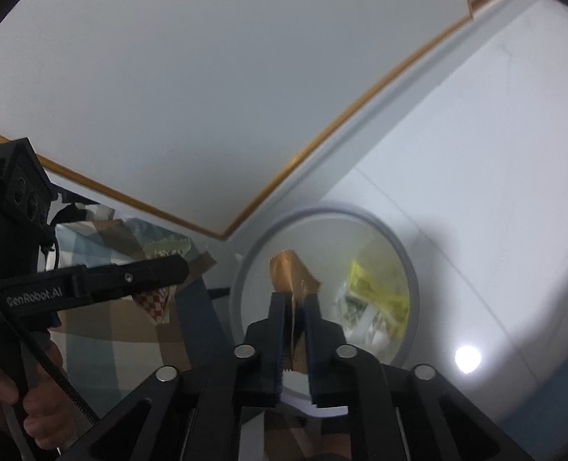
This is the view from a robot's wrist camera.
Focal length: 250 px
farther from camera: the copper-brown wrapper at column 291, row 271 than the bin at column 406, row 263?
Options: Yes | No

No

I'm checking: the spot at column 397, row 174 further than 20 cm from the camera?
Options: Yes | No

Yes

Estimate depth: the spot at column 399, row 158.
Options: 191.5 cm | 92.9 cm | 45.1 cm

45.1 cm

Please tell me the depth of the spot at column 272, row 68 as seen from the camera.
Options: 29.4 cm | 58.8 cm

29.4 cm

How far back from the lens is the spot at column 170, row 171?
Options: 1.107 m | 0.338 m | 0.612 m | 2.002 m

0.338 m

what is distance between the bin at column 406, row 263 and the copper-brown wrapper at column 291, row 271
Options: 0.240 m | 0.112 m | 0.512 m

0.112 m

